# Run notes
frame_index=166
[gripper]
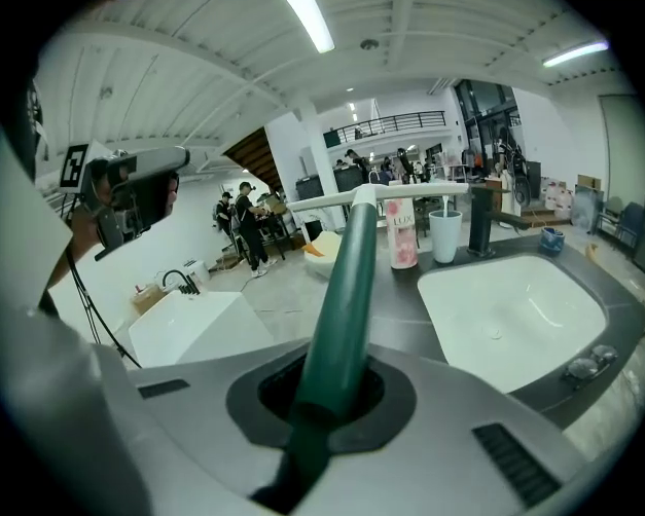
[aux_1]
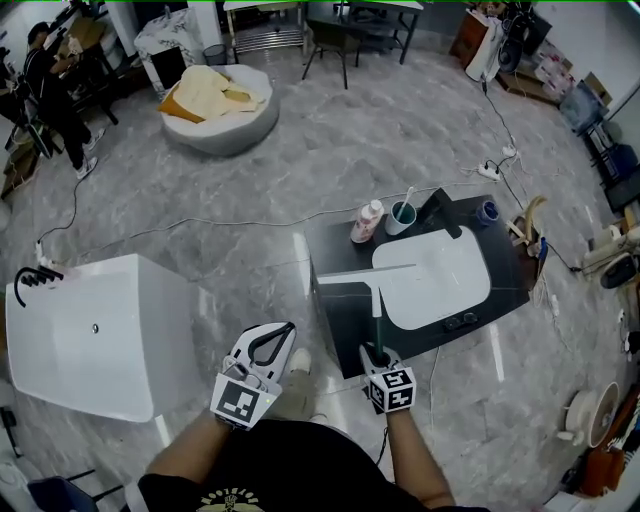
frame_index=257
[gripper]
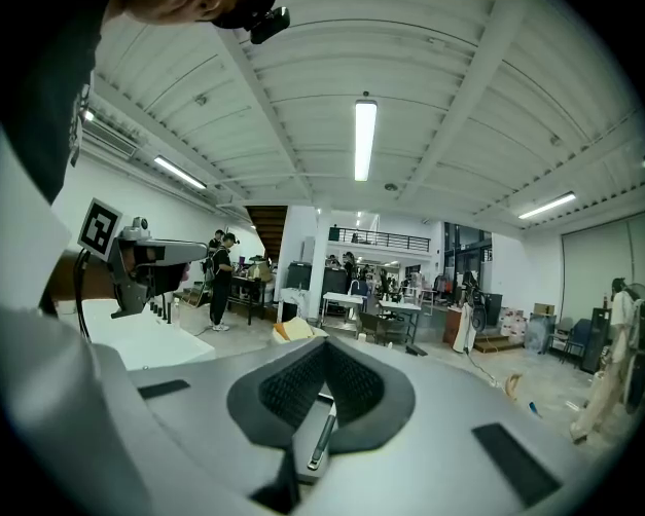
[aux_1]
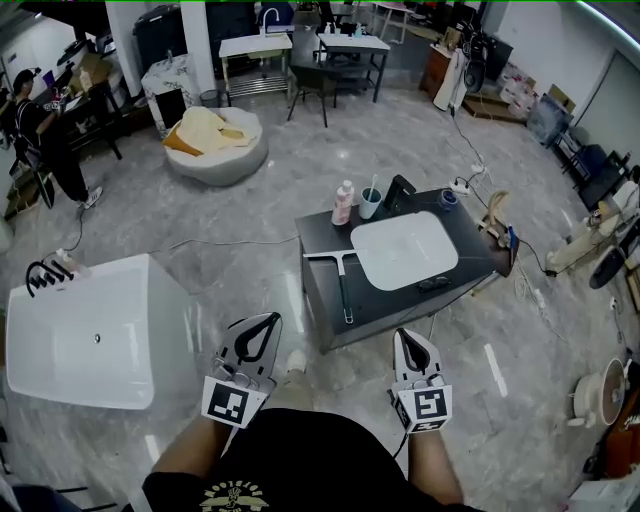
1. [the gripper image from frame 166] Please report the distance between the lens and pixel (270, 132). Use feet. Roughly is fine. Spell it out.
eight feet
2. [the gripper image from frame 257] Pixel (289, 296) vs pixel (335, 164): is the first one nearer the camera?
no
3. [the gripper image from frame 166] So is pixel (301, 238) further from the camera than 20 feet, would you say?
no
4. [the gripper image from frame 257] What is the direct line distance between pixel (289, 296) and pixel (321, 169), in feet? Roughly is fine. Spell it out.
eight feet
